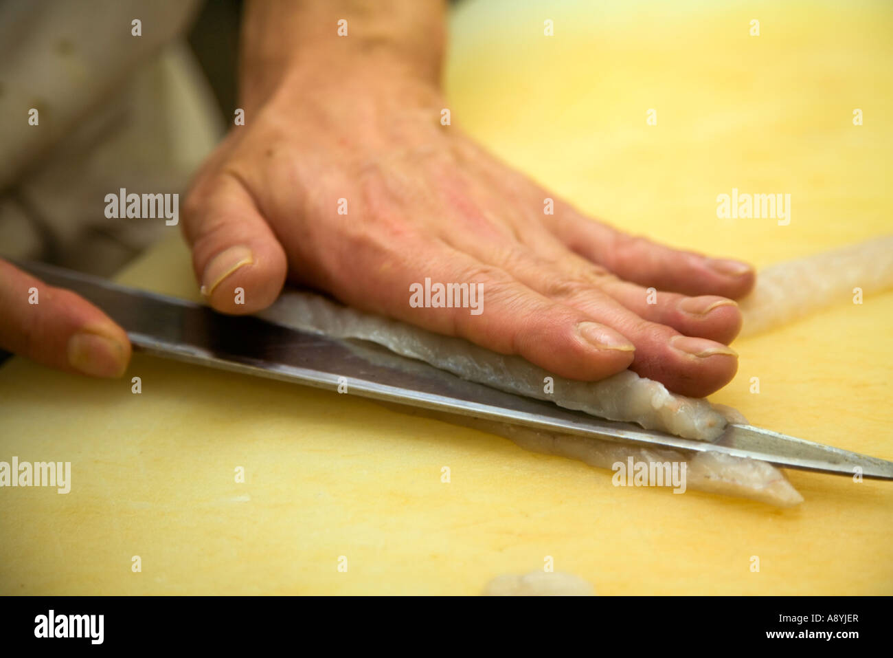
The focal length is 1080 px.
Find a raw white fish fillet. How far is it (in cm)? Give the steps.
Pixel: (567, 393)
Edge pixels: (277, 304), (799, 496)
Span in the image = sqrt((799 - 277)^2 + (496 - 304)^2) = 556 px
Physical span: about 15.5 cm
Distance = focal length * physical span / span in the image = 1080 * 15.5 / 556 = 30.1 cm
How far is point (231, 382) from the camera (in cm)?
34.4
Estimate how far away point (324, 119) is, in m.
0.404
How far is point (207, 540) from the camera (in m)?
0.287
